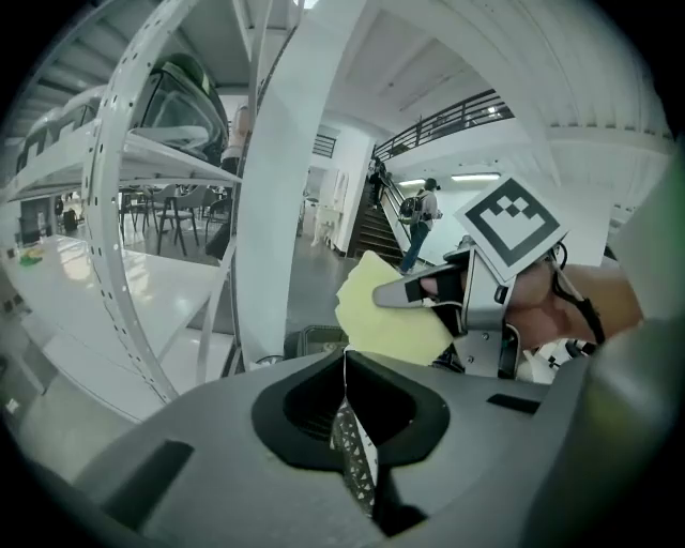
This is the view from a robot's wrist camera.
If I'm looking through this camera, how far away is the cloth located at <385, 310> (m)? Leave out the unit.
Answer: 0.17
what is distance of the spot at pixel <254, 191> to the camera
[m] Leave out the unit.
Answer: 0.48
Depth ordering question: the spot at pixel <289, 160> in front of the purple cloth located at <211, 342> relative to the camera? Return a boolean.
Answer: Not in frame
